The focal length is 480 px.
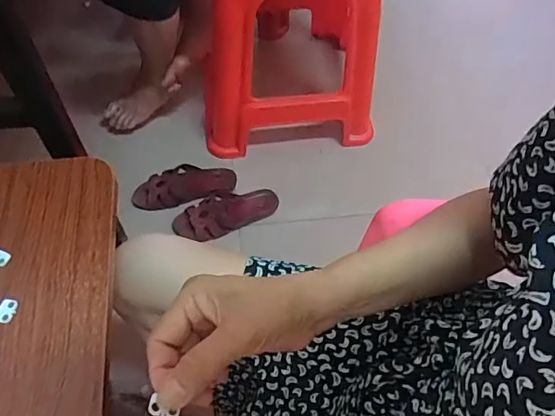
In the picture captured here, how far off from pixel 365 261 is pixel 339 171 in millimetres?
905

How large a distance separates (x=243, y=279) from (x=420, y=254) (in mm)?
141

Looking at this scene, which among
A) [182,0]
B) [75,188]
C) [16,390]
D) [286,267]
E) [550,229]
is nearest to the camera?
[550,229]

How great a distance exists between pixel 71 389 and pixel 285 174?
89.2cm

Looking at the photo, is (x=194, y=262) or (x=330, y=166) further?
(x=330, y=166)

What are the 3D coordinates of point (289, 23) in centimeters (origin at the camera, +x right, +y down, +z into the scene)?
(3.5, -52.2, 136.2)

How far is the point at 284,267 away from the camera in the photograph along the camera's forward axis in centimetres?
53.1

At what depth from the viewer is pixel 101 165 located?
45.8cm

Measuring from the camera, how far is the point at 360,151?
1201mm

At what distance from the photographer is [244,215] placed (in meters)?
1.021

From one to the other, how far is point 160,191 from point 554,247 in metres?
0.899

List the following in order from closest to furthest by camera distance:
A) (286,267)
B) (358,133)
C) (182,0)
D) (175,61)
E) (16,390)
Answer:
(16,390) → (286,267) → (182,0) → (175,61) → (358,133)

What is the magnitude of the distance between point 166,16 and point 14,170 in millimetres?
523

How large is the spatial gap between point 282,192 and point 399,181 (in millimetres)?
328

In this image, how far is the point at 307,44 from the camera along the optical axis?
1.455m

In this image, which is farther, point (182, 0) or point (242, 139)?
point (242, 139)

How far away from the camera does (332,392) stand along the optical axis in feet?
1.558

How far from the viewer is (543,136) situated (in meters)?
0.296

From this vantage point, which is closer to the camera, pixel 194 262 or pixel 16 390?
pixel 16 390

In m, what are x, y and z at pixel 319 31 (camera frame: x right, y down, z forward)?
(0.119, -0.497, 1.359)

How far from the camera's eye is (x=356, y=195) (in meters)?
1.273

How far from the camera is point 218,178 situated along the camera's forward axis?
3.579 ft

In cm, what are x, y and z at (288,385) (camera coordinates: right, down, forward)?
(1.1, 18.0, 49.0)
